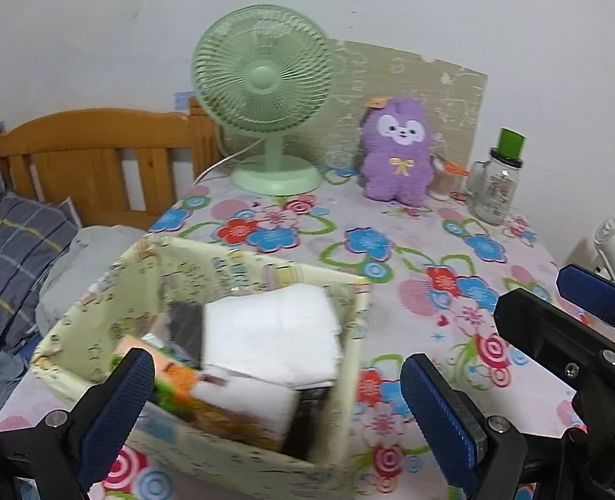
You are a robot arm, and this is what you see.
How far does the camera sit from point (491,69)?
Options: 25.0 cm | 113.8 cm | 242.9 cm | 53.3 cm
53.3 cm
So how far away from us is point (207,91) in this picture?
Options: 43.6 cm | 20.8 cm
43.6 cm
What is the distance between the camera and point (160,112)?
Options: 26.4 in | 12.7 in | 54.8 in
26.4 in
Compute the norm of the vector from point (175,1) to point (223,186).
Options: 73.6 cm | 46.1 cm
46.1 cm
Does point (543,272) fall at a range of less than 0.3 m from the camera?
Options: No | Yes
No
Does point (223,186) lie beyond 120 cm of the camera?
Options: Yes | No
No
